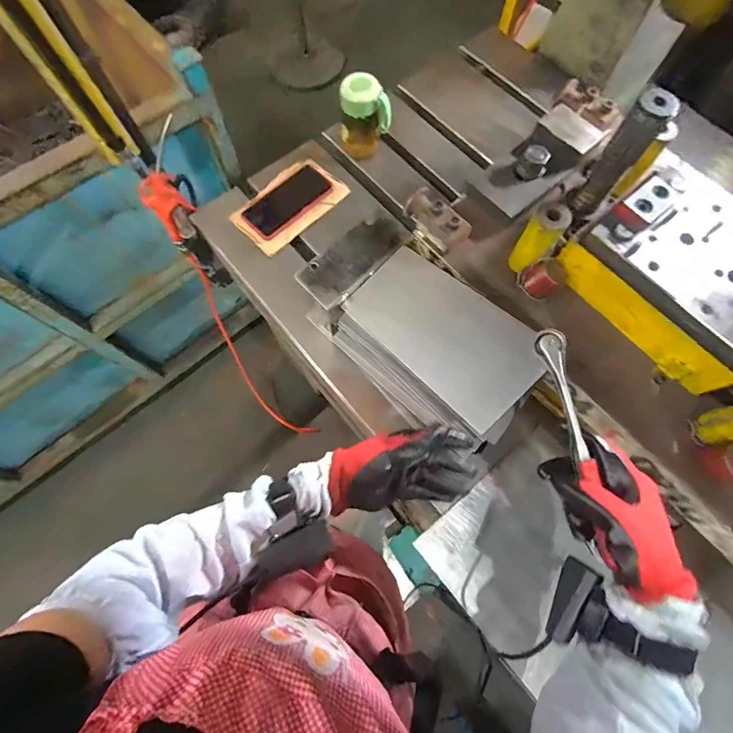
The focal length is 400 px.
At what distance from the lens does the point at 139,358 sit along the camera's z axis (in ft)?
4.76

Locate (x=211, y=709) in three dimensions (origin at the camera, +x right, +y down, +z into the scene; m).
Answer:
(-0.082, 0.181, 0.208)

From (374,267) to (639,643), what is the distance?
471 mm

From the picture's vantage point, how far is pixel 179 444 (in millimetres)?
1713

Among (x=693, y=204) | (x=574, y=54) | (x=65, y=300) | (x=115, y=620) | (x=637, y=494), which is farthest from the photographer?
(x=65, y=300)

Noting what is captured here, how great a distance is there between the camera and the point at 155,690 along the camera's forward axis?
216 millimetres

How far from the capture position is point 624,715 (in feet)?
0.96

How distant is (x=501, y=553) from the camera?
54.7 cm

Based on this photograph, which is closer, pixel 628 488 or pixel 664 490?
pixel 628 488

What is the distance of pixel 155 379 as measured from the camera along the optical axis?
152.7 cm

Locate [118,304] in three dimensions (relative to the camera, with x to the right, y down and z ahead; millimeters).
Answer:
(-712, -179, 1140)

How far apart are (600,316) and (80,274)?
45.00 inches

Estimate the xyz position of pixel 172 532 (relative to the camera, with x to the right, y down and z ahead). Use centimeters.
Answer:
(-17.5, 15.0, 35.8)

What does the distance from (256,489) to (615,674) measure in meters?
0.34

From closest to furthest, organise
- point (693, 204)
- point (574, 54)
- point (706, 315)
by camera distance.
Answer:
point (706, 315)
point (693, 204)
point (574, 54)

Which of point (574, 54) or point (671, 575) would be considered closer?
point (671, 575)

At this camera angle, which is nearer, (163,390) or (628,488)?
(628,488)

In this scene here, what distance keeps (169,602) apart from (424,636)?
3.874 feet

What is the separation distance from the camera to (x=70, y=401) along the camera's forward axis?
1.29m

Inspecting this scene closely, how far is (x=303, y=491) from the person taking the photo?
395 millimetres

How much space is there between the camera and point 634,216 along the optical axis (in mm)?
456

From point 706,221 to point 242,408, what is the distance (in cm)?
159.5

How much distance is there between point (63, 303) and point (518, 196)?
110.2 centimetres
